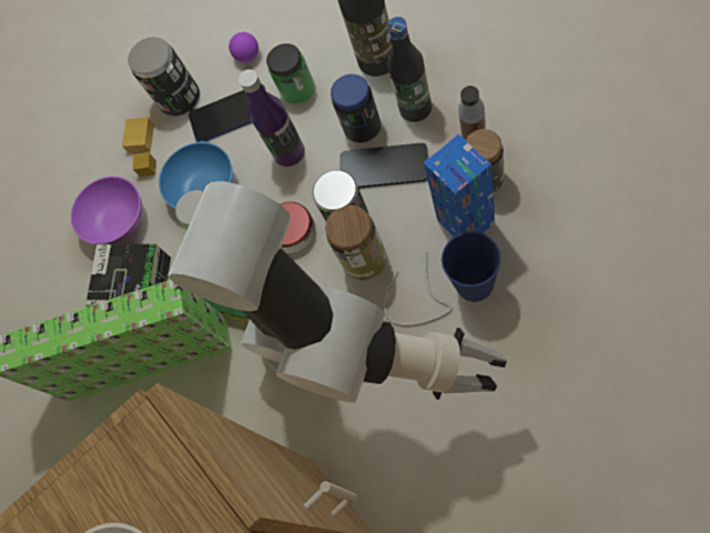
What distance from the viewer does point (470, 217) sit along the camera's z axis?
1173mm

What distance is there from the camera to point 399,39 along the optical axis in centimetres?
117.2

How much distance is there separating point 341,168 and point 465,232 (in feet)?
0.991

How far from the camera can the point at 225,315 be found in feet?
4.223

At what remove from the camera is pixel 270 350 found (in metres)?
1.124

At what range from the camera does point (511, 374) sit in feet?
3.840

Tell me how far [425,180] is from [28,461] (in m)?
0.809

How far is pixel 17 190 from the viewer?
1481 mm

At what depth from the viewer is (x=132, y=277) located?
4.227ft

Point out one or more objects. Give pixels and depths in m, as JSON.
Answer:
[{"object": "phone", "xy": [386, 164], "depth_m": 1.335}, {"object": "block", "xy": [138, 134], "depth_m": 1.440}, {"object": "cup", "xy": [472, 264], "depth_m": 1.235}]

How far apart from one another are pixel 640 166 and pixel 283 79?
0.626m

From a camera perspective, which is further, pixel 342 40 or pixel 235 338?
pixel 342 40

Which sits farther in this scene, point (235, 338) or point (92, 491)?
point (235, 338)

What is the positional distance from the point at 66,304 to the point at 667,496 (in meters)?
1.029

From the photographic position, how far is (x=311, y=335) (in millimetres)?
904

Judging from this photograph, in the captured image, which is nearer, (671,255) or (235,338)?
(671,255)

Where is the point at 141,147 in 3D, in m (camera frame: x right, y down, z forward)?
(-0.397, -0.222, 1.438)

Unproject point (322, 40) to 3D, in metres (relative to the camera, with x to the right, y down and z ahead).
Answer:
(-0.062, -0.432, 1.468)
